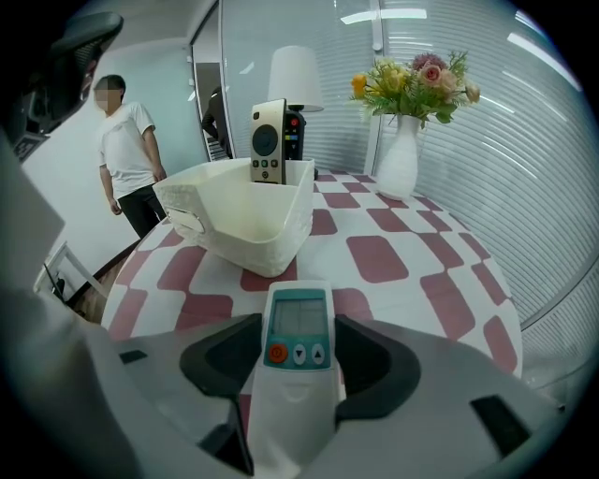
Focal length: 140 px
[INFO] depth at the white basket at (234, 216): 154 mm
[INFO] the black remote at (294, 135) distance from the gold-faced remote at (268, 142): 33 mm
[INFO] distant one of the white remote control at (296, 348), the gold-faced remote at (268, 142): the gold-faced remote
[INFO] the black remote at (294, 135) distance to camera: 138 mm
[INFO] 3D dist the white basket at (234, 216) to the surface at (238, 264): 57 mm
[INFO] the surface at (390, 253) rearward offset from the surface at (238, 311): 52 mm
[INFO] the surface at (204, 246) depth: 185 mm
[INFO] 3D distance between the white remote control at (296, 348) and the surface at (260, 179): 168 mm
